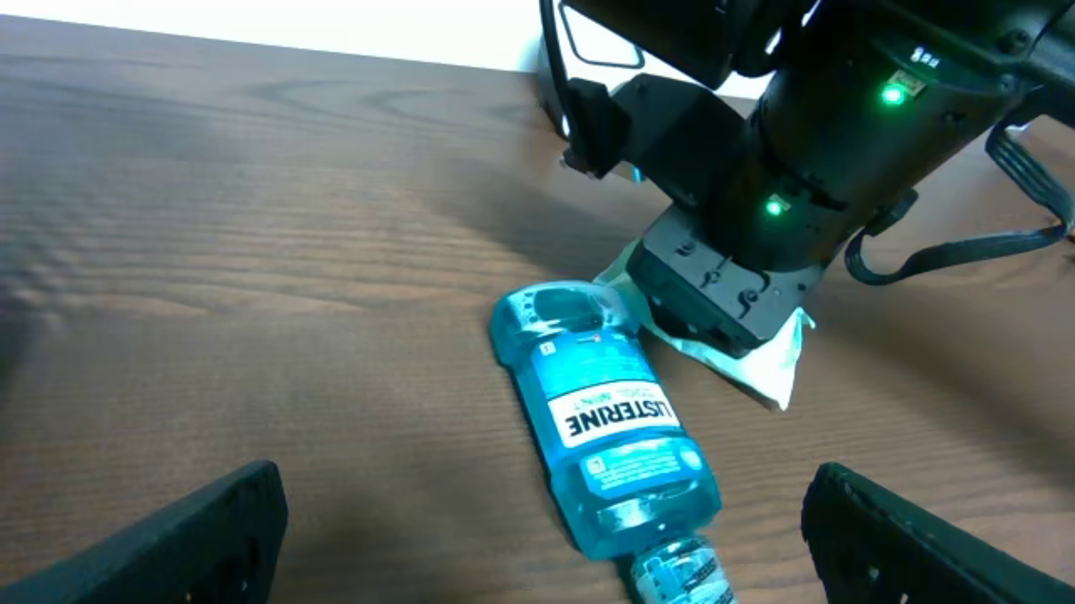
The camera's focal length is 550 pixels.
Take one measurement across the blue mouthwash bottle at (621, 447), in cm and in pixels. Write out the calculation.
Physical size ~ 6.1 cm
Edges: (552, 480), (678, 421)
Size in the image = sqrt((678 - 552)**2 + (480 - 421)**2) = 139 px
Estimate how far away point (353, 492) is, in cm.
22.5
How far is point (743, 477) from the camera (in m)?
0.272
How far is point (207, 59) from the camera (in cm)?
46.1
